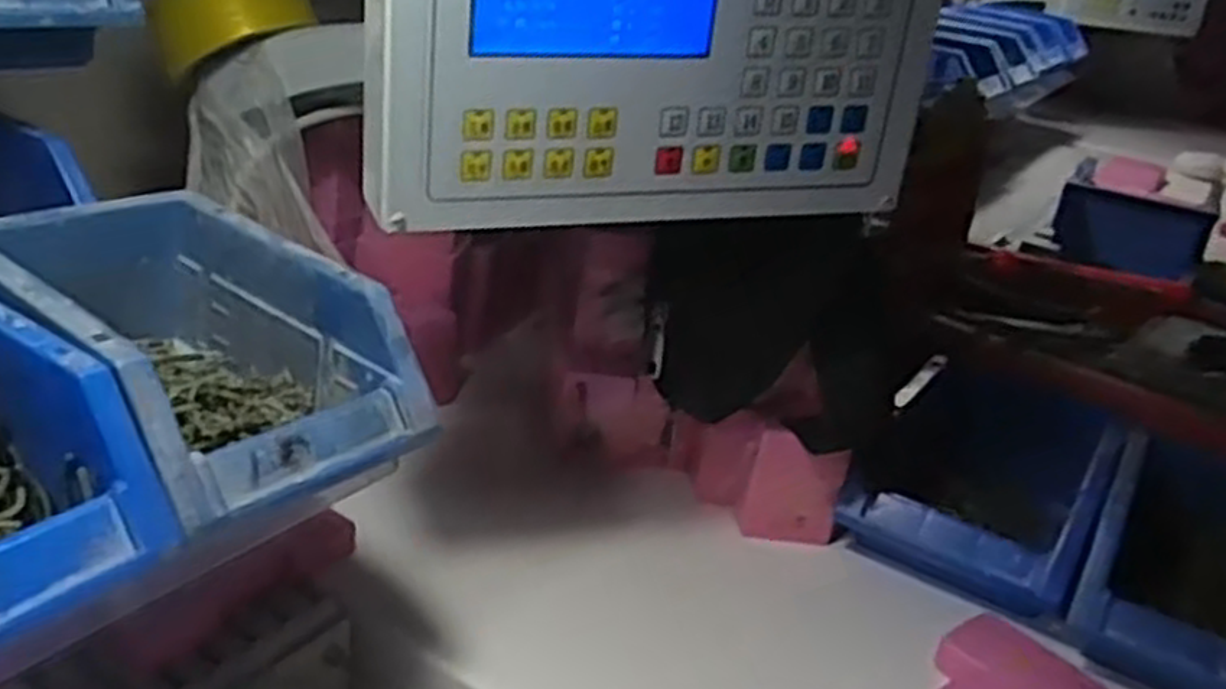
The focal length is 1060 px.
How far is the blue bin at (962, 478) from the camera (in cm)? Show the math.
Edges: (858, 455), (1091, 538)
Actual span ≈ 14.8 cm
Span in the image = √((1091 - 858)² + (538 - 455)²) = 247 px
Depth = focal length × actual span / span in the image = 1060 × 14.8 / 247 = 63.5 cm
